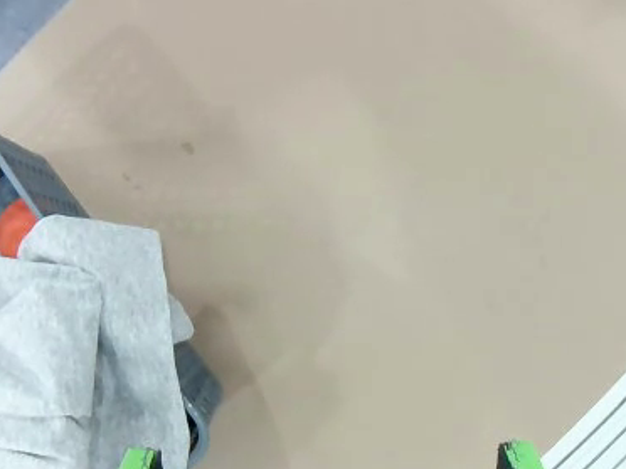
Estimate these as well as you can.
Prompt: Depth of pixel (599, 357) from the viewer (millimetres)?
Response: 490

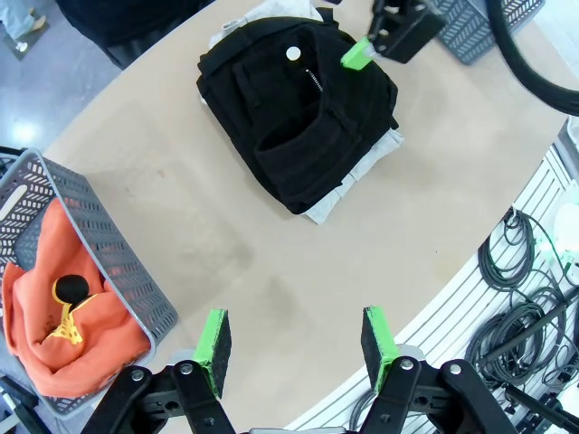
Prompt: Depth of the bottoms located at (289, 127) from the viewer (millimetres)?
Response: 350

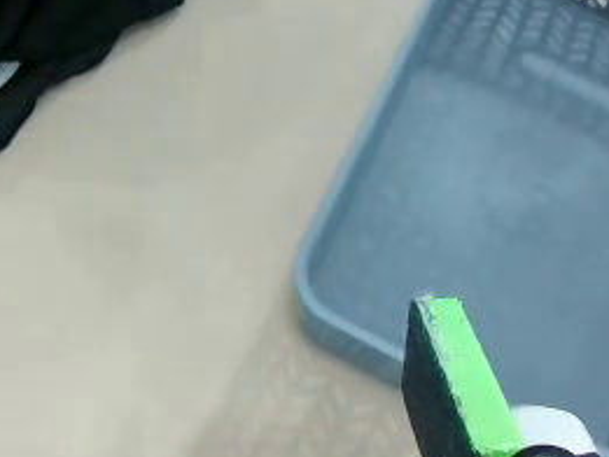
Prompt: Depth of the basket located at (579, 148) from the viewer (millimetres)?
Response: 518

